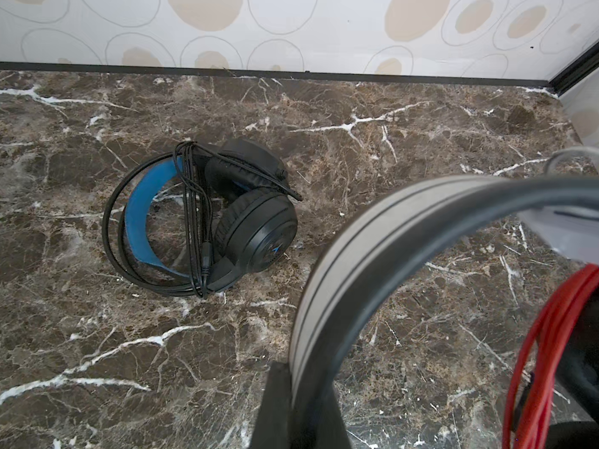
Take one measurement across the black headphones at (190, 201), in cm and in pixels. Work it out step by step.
True span ≈ 17.6 cm
Edges: (166, 154), (233, 283)
Apparent span = sqrt((233 - 166)^2 + (283 - 154)^2) = 145 px
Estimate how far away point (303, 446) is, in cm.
6.5
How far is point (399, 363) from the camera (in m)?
0.365
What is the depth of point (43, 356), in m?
0.303
